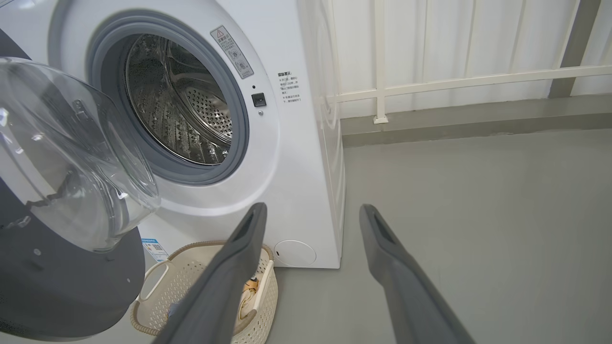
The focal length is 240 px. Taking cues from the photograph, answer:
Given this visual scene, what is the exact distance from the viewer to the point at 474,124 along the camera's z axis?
0.979m

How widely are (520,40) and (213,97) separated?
119.2 centimetres

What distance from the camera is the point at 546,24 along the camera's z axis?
832mm

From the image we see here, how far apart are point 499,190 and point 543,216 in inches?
5.36

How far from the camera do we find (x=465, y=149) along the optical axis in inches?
37.68

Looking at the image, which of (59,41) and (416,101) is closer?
(59,41)

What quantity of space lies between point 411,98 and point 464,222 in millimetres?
739

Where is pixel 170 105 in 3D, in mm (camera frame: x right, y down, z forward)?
(-413, -207, 716)

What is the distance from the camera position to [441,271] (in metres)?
0.544

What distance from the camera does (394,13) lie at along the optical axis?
933mm

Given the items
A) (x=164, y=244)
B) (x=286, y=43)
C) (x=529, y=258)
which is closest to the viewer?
(x=286, y=43)

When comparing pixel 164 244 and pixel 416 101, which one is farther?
pixel 416 101

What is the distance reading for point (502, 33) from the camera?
0.896 m

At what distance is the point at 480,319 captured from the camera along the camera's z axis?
0.442 m

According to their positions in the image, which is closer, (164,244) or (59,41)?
(59,41)

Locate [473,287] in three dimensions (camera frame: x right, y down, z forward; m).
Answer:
(0.367, 0.250, 0.496)

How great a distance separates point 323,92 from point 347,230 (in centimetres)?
42.9

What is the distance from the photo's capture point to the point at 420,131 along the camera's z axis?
1.036m

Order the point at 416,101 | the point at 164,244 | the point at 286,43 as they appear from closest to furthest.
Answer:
1. the point at 286,43
2. the point at 164,244
3. the point at 416,101

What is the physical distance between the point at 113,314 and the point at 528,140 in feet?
4.470

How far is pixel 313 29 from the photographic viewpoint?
0.365m

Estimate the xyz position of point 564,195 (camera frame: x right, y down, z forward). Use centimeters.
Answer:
(76.9, 6.6, 65.2)

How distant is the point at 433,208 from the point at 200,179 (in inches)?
26.45
